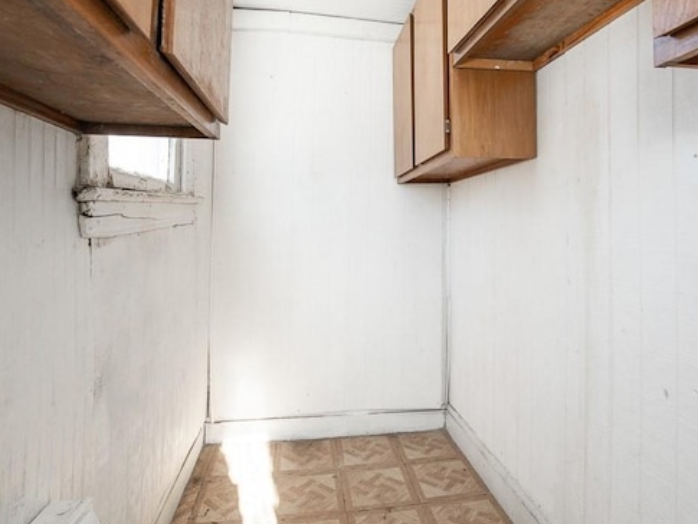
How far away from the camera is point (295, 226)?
8.35 feet

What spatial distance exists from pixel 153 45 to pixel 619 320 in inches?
49.5

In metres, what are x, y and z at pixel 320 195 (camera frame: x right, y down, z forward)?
(-0.17, -0.40, 2.56)

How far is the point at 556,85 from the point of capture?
4.66ft

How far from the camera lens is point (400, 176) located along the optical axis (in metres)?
2.39

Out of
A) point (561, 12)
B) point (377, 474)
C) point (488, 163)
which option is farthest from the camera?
point (377, 474)

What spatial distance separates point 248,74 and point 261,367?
1705 millimetres

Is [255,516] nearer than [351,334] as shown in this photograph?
Yes

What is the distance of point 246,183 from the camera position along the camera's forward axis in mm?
2499

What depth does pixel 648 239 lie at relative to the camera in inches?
41.1

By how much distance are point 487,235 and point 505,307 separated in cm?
37

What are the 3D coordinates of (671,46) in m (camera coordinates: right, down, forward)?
(0.48, -0.32, 0.61)

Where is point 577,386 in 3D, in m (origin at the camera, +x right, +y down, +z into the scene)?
(0.74, 0.40, 1.33)

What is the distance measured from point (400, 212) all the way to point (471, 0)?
1.45 metres

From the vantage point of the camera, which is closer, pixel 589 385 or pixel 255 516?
pixel 589 385

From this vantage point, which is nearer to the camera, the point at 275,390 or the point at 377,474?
the point at 377,474

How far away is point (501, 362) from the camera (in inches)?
74.2

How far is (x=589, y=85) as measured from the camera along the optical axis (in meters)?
1.25

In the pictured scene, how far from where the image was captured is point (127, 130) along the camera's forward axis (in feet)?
3.51

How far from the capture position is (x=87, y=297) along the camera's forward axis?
1.12m

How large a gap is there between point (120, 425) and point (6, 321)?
0.61m

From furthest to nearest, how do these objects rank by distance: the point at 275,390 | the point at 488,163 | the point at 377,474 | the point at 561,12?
the point at 275,390 → the point at 377,474 → the point at 488,163 → the point at 561,12

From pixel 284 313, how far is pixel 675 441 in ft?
6.43
